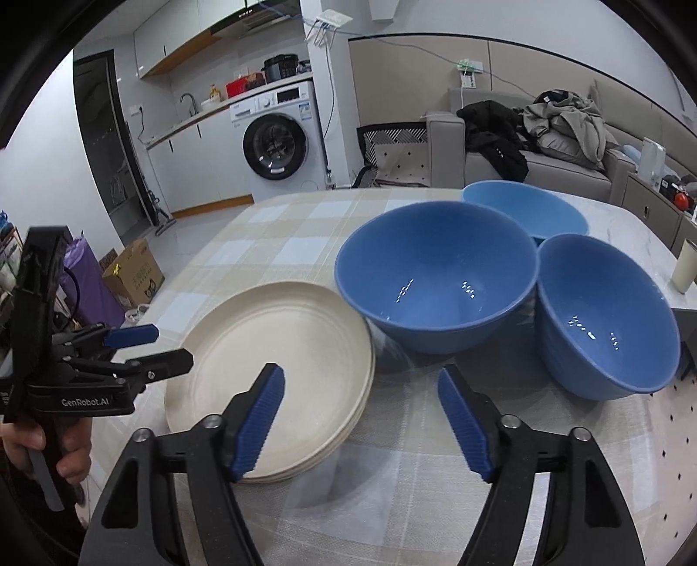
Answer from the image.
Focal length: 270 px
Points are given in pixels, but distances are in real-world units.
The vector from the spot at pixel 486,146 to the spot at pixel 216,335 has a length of 1.6 meters.
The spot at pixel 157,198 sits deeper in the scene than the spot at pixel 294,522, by 2.0 meters.
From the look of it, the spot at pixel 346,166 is 1.7 meters from the camera.
